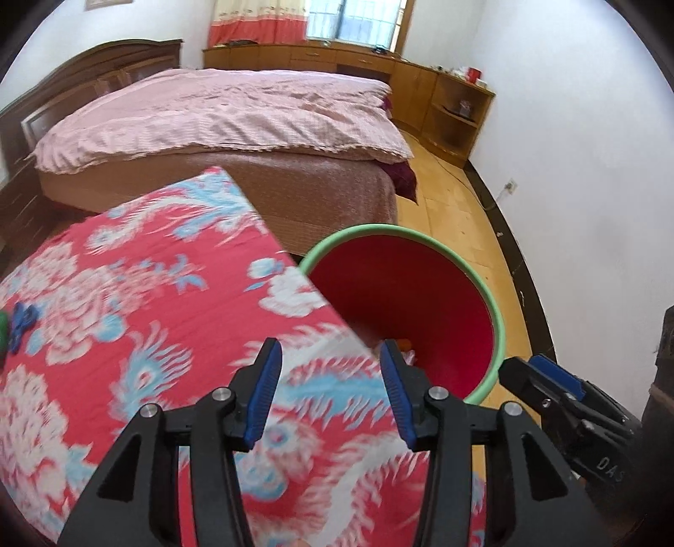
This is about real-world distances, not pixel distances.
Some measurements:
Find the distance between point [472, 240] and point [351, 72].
Best guess: 2.224 m.
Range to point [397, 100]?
Roughly 2.208 m from the viewpoint.
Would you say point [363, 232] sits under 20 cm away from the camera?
no
